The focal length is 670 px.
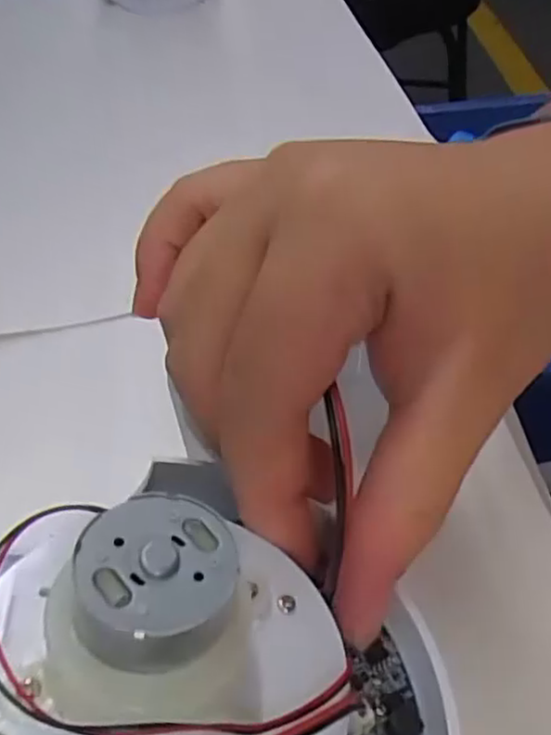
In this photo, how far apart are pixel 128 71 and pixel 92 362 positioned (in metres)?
0.432

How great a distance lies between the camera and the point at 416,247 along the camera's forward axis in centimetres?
12.3

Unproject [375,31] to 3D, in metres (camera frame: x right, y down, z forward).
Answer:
(0.166, -0.561, 1.102)

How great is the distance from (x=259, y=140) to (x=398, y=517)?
67.8 centimetres

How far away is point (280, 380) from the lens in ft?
0.403

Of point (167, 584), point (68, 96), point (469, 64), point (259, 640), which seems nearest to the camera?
point (167, 584)

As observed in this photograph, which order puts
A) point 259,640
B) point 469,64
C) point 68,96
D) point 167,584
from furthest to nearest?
point 469,64, point 68,96, point 259,640, point 167,584

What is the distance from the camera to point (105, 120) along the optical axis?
2.431 feet

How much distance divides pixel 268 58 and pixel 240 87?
53 millimetres

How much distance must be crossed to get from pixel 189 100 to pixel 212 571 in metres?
0.696

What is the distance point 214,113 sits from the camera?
732 millimetres

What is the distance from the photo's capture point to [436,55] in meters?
1.345

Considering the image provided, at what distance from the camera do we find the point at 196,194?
17.3 centimetres

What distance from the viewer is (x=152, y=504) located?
108mm

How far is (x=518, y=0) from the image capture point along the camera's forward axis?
3.819 ft

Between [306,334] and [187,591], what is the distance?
0.048m

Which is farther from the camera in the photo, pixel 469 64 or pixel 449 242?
pixel 469 64

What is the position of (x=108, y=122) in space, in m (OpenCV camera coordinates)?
(-0.184, -0.269, 0.746)

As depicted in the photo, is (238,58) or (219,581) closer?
(219,581)

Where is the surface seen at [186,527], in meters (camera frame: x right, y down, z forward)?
(-0.014, 0.025, 0.106)

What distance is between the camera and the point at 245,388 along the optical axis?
4.93 inches

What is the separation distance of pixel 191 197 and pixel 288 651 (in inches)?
4.35
